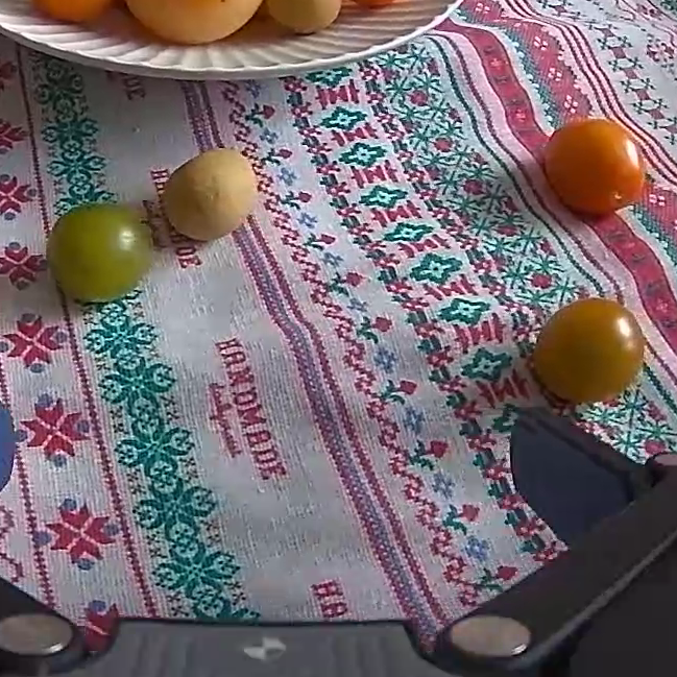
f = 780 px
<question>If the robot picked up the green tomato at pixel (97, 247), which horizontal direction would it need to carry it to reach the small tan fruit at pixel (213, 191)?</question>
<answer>Right</answer>
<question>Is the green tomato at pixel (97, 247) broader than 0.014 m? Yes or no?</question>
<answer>Yes</answer>
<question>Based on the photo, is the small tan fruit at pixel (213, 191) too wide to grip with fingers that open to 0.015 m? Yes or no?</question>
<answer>Yes</answer>
